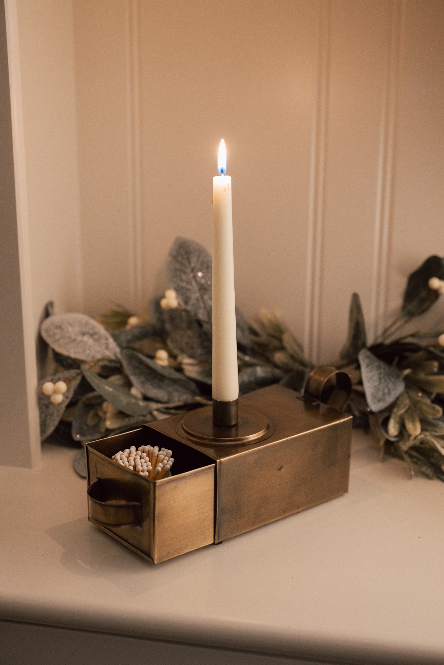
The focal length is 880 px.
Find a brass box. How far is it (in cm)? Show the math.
Pixel: (220, 477)
Edge pixels: (88, 515), (350, 441)
Span in pixels = √((350 - 88)² + (515 - 441)²) = 272 px
Physical span ≈ 20.0 cm
Depth = focal length × physical span / span in pixels = 880 × 20.0 / 272 = 64.7 cm
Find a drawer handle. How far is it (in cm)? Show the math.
Pixel: (112, 505)
Edge pixels: (88, 487), (140, 524)
Span in pixels = √((140 - 88)² + (524 - 487)²) = 64 px
Physical span ≈ 4.5 cm
Depth = focal length × physical span / span in pixels = 880 × 4.5 / 64 = 61.9 cm
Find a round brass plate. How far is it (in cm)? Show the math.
Pixel: (225, 435)
Edge pixels: (177, 427), (273, 428)
Span in pixels = √((273 - 177)² + (428 - 427)²) = 96 px
Physical span ≈ 7.3 cm
Depth = focal length × physical span / span in pixels = 880 × 7.3 / 96 = 66.9 cm
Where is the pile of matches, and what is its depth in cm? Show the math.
Pixel: (146, 461)
Edge pixels: (112, 456), (172, 464)
Span in pixels = √((172 - 112)² + (464 - 456)²) = 61 px
Physical span ≈ 4.4 cm
Depth = focal length × physical span / span in pixels = 880 × 4.4 / 61 = 63.5 cm
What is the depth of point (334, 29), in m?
0.85
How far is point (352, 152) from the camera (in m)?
0.88
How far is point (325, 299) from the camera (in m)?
0.92
